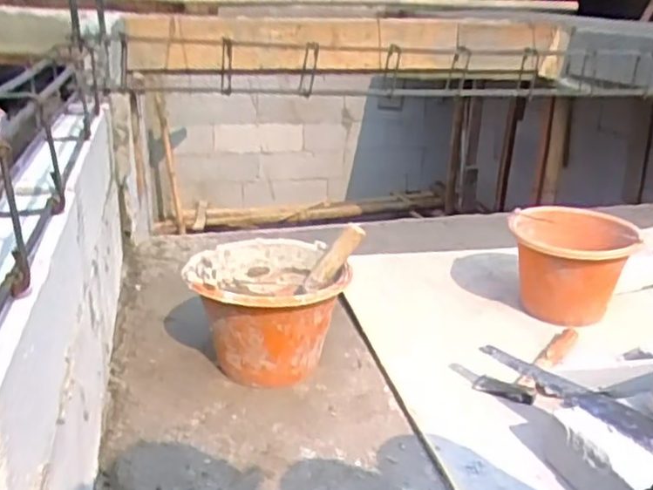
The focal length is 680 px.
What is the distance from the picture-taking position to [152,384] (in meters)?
1.10

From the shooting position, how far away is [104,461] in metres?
0.90

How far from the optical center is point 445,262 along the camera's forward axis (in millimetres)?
1625

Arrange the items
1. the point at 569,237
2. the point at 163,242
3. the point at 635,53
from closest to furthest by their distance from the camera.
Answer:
the point at 569,237
the point at 163,242
the point at 635,53

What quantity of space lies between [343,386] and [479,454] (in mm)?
262

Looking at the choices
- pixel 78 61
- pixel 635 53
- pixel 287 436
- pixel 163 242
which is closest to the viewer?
pixel 287 436

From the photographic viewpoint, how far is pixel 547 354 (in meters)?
1.16

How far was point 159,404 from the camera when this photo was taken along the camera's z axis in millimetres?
1043

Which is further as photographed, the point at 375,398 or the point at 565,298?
the point at 565,298

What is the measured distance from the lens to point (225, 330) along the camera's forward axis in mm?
1056

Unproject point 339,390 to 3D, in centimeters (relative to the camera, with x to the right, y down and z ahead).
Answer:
(2.1, 23.1, 108.8)

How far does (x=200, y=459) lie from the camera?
917 mm

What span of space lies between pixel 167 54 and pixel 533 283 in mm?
1871

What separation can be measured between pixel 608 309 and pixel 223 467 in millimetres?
861

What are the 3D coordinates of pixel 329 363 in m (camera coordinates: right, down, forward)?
(0.005, 0.199, 1.152)

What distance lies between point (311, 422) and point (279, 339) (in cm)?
13.2

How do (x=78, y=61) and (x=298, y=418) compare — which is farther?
(x=78, y=61)

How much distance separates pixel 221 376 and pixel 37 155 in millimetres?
452

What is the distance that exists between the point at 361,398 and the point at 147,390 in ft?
1.10

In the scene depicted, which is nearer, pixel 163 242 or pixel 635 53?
pixel 163 242

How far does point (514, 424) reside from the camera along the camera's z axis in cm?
97.4

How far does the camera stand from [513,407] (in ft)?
3.33

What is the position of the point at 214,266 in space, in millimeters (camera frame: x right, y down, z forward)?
(-191, 36, 1177)
